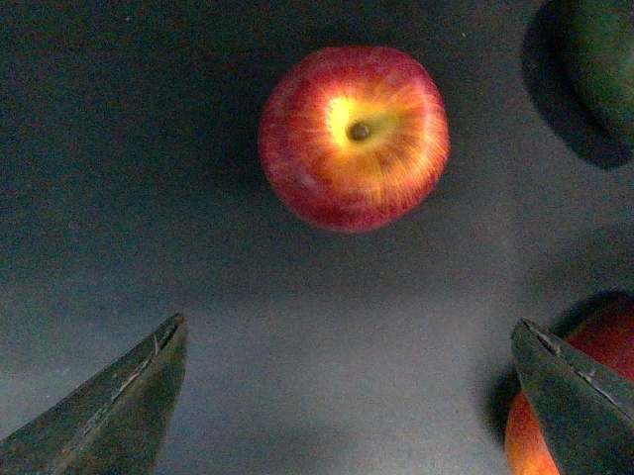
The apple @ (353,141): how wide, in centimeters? 7.6 cm.
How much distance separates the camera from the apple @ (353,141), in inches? 5.8 in.
